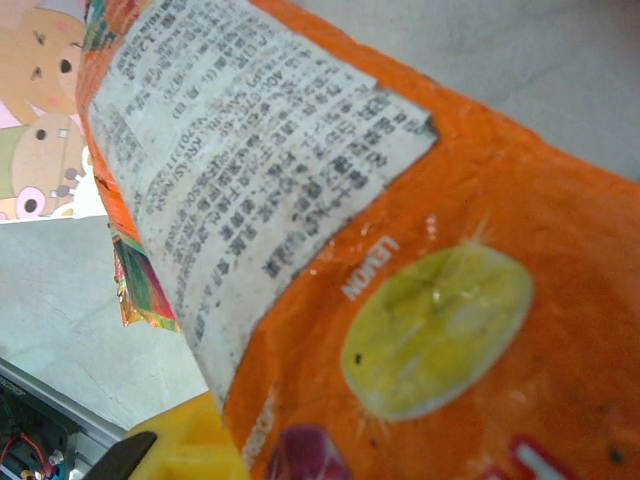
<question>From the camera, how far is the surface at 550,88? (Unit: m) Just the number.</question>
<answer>0.197</answer>
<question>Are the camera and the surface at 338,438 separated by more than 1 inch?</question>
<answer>Yes.</answer>
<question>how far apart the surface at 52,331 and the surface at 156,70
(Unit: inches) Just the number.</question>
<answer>15.9</answer>
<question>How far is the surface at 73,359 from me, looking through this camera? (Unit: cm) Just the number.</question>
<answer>37.2</answer>
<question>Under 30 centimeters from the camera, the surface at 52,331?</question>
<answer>No.</answer>
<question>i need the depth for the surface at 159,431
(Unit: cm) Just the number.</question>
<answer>6.4</answer>
